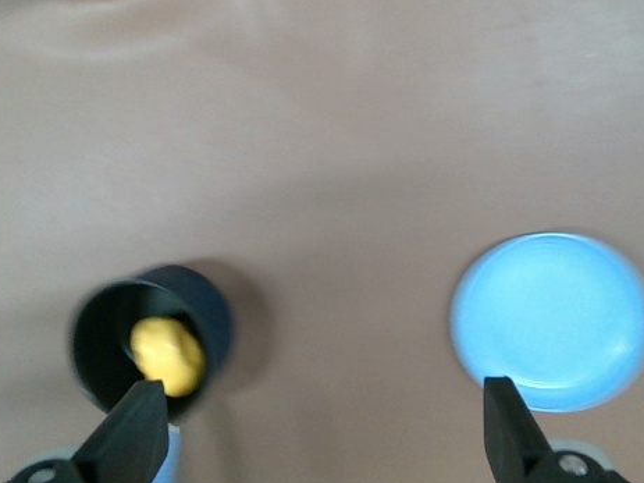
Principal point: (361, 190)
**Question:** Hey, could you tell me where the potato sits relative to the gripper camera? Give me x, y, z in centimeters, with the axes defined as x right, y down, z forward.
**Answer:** (-22.1, 18.9, 61.1)

